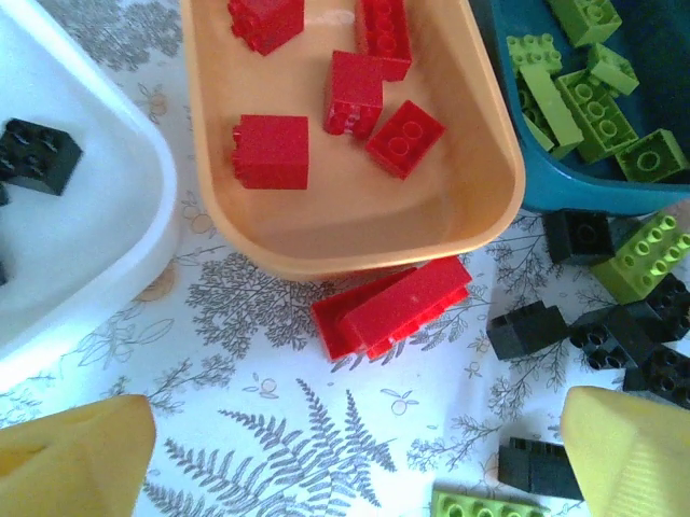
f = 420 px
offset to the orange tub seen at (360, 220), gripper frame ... Right 0.5cm; down 2.1cm; forward 17.8cm.
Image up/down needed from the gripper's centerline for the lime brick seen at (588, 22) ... Up.
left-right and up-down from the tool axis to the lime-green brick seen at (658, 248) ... Right 20.2cm; down 4.1cm.
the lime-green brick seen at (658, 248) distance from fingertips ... 27.4cm.
